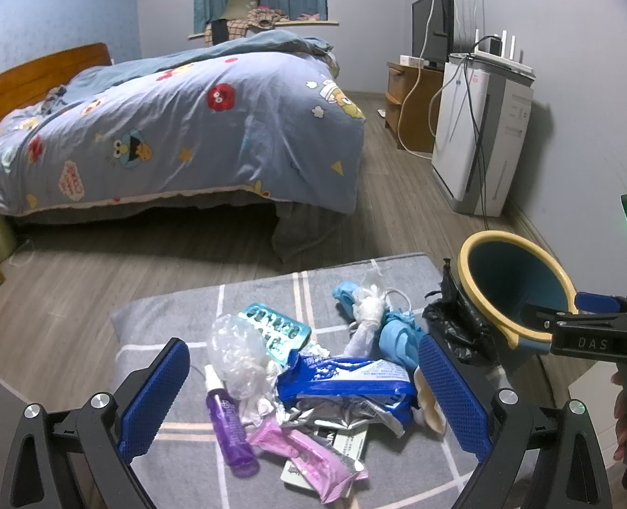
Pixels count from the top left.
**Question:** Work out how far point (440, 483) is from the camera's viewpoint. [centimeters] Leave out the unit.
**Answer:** 21.1

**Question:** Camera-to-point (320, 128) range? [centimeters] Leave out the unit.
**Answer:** 61.0

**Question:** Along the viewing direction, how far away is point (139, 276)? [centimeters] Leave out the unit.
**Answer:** 76.0

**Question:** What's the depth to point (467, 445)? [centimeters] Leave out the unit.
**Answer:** 6.4

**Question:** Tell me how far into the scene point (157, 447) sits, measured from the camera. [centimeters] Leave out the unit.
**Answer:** 23.8

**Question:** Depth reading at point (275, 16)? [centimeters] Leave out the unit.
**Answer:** 226.8

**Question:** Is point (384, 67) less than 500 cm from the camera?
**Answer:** yep

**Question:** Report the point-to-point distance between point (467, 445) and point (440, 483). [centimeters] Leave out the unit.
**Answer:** 25.5

